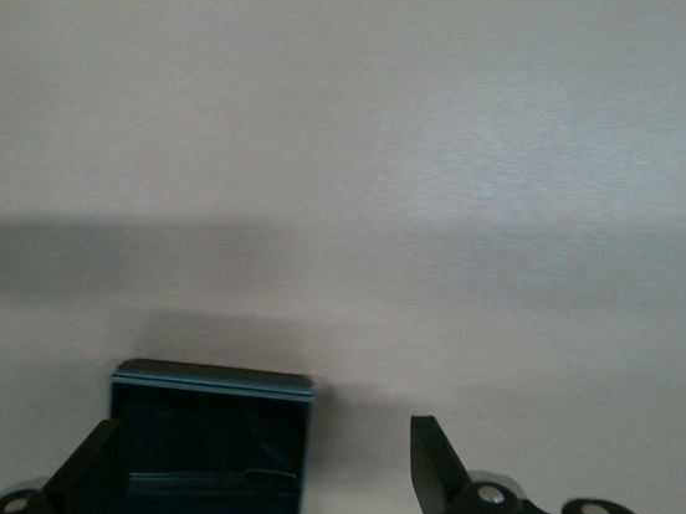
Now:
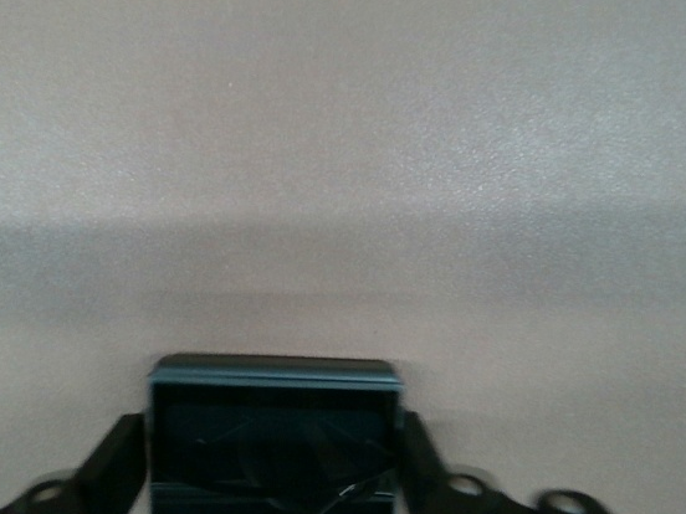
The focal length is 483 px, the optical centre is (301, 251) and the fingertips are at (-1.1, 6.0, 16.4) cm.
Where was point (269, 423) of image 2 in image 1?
[206, 418]
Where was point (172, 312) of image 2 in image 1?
[137, 314]
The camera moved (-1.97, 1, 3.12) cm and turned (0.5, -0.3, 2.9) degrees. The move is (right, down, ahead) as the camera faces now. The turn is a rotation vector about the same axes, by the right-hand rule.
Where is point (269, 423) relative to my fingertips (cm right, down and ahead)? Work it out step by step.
In image 1: (206, 418)
Lens distortion: small
Without the rotation = (206, 418) rotated by (-0.5, 0.3, -2.9) degrees = (217, 427)
Shift in x = 217 - 269 = -52 px
Pixels from centre = 217 - 301 = -84 px
Depth = (focal length * move right - pixels from centre * move ahead) / shift = (483 * (-1.97) - (-84) * 3.12) / (-52) = (-951.51 - (-262.08)) / (-52) = -689.43 / (-52) = 13.3 cm
Right of the camera = (x - centre x) * depth / focal length = (269 - 301) * 13.3 / 483 = -0.9 cm
Down from the camera = (y - centre y) * depth / focal length = (423 - 251) * 13.3 / 483 = 4.7 cm
Offset = (right, down, depth) - fingertips = (-0.9, 4.7, 13.3) - (-1.1, 6.0, 16.4) = (0.2, -1.3, -3.1) cm
Would the fingertips close on that exact spot? maybe
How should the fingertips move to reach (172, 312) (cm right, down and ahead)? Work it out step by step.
In image 1: (137, 314)
Lens distortion: small
Without the rotation = (137, 314) rotated by (-0.5, 0.3, -2.9) degrees = (143, 326)
Shift in x = 143 - 172 = -29 px
Pixels from centre = 143 - 301 = -158 px
Depth = (focal length * move right - pixels from centre * move ahead) / shift = (483 * (-1.97) - (-158) * 3.12) / (-29) = (-951.51 - (-492.96)) / (-29) = -458.55 / (-29) = 15.8 cm
Right of the camera = (x - centre x) * depth / focal length = (172 - 301) * 15.8 / 483 = -4.2 cm
Down from the camera = (y - centre y) * depth / focal length = (312 - 251) * 15.8 / 483 = 2.0 cm
Offset = (right, down, depth) - fingertips = (-4.2, 2.0, 15.8) - (-1.1, 6.0, 16.4) = (-3.1, -4.0, -0.6) cm
Would the fingertips close on that exact spot? no
